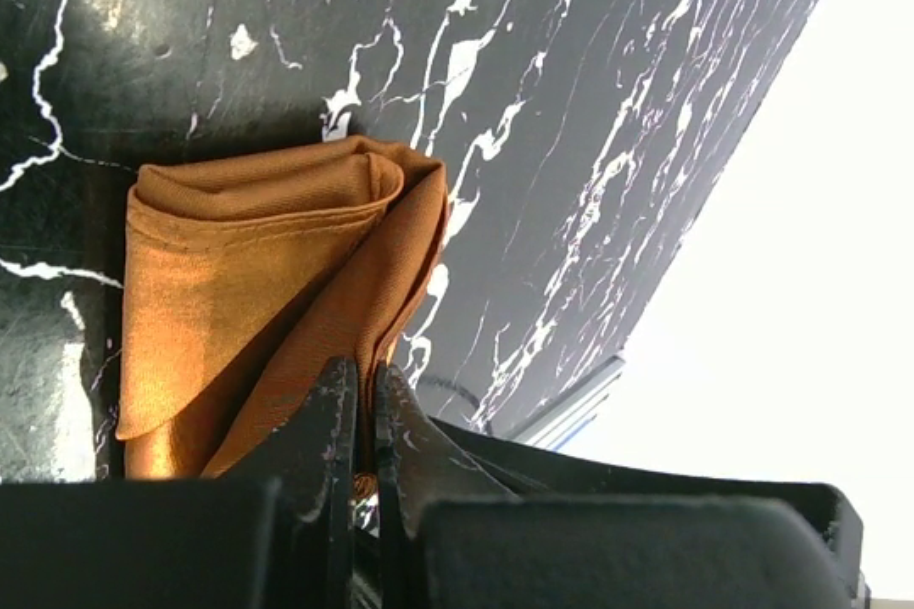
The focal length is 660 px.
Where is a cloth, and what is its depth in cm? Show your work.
Location: (277, 263)
Opposite edges: (125, 301), (411, 314)
Size in the image = √((411 - 125)² + (314 - 301)²) = 286 px
Actual size ≈ 6.3 cm
Depth = focal length · actual size / size in the image = 660 · 6.3 / 286 = 14.5 cm
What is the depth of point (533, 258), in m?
0.321
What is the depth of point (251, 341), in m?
0.158
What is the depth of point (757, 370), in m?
0.590
